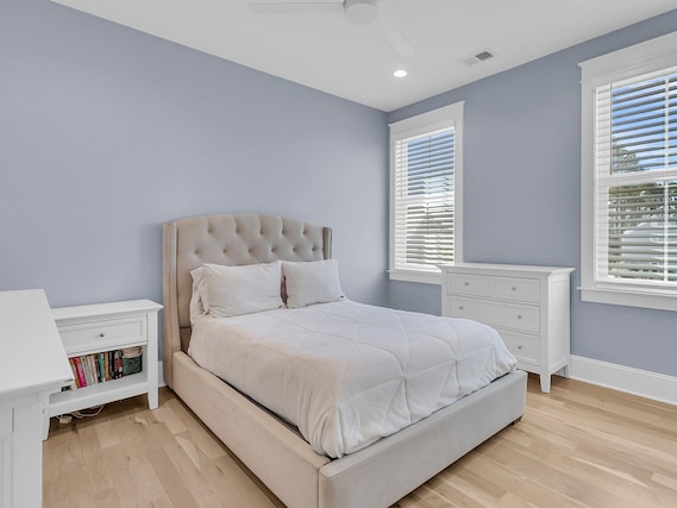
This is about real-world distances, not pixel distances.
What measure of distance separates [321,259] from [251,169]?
106 cm

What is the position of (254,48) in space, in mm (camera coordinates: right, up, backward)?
(-656, 1606, -3041)

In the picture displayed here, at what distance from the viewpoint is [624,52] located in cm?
267

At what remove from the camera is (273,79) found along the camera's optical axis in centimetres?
352

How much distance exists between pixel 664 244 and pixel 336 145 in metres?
2.88

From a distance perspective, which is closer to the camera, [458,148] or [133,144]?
[133,144]

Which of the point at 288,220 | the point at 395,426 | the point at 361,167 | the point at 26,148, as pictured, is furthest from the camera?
the point at 361,167

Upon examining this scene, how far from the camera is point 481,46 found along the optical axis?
2971 millimetres

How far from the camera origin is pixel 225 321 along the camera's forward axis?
2.53 metres

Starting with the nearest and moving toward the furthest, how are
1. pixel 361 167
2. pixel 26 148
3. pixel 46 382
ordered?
pixel 46 382 → pixel 26 148 → pixel 361 167

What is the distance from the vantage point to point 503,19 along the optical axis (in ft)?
8.49

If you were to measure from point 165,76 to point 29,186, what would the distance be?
3.95 feet

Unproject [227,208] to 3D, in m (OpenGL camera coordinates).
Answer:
(-0.93, 0.38, -3.29)

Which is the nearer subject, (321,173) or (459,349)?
(459,349)

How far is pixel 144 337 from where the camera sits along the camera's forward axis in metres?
2.52

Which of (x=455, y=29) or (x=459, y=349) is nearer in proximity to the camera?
(x=459, y=349)

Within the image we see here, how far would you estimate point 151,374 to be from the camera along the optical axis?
2575 millimetres

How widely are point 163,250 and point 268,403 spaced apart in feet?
5.33

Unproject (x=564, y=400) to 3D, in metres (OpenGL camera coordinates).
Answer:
(1.57, -1.02, -2.64)

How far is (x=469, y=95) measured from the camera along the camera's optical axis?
12.1 feet

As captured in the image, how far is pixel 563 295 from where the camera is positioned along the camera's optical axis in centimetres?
294

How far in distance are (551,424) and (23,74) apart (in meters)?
3.87

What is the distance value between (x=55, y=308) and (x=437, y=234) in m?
3.29
